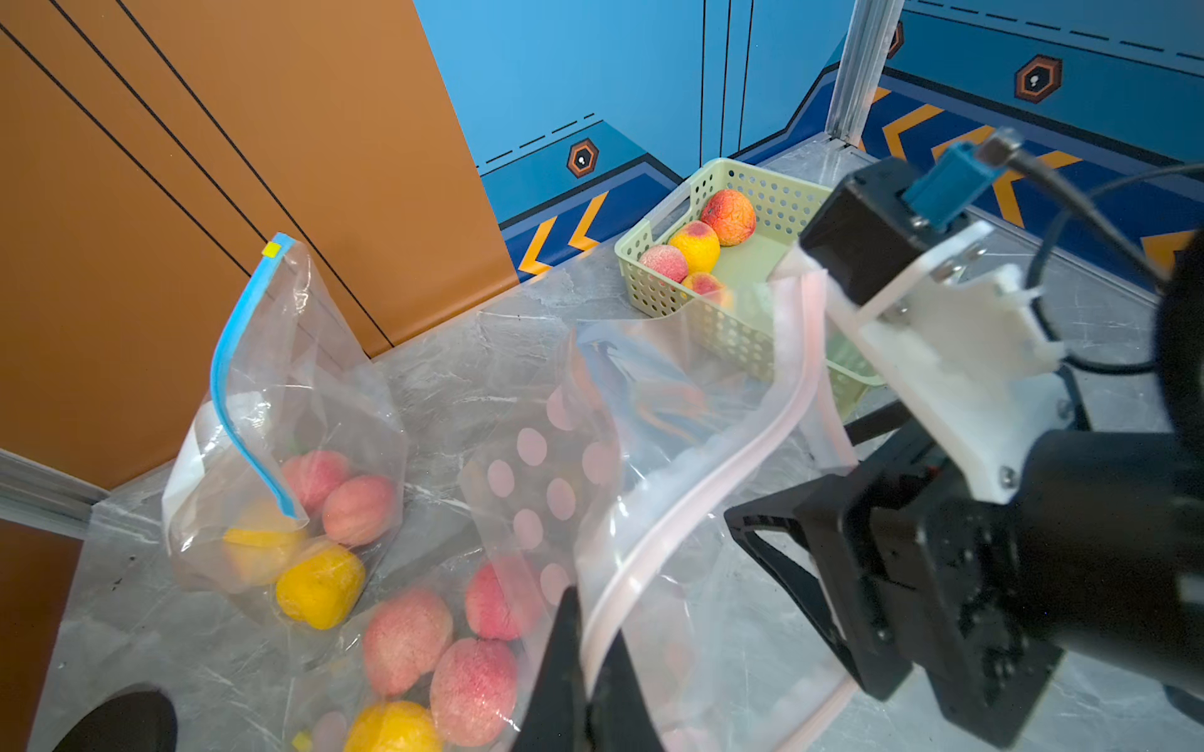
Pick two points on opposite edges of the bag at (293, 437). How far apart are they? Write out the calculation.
Actual size: about 18.2 cm
Opposite edges: (206, 398), (402, 486)
Size in pixels = sqrt((402 - 206)^2 + (486 - 398)^2) = 215 px
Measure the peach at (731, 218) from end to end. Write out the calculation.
Actual size: about 6.7 cm
Opposite edges: (713, 196), (747, 238)
Size in pixels = sqrt((747 - 713)^2 + (238 - 196)^2) = 54 px
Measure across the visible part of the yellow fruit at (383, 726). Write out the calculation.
Actual size: about 5.8 cm
Opposite edges: (352, 726), (434, 726)
Size in pixels = 434 - 352 = 82 px
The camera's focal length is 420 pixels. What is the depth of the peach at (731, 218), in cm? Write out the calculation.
Distance from the camera = focal length * actual size / size in pixels = 420 * 6.7 / 54 = 52.1 cm
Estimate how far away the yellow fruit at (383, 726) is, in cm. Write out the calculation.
Distance from the camera = focal length * actual size / size in pixels = 420 * 5.8 / 82 = 29.7 cm
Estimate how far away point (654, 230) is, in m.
0.522
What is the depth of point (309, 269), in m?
0.373
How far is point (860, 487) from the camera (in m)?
0.130
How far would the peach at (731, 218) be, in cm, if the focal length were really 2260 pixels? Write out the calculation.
Distance from the camera = focal length * actual size / size in pixels = 2260 * 6.7 / 54 = 280.4 cm
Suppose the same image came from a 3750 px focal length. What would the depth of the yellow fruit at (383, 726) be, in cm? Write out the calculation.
Distance from the camera = focal length * actual size / size in pixels = 3750 * 5.8 / 82 = 265.2 cm
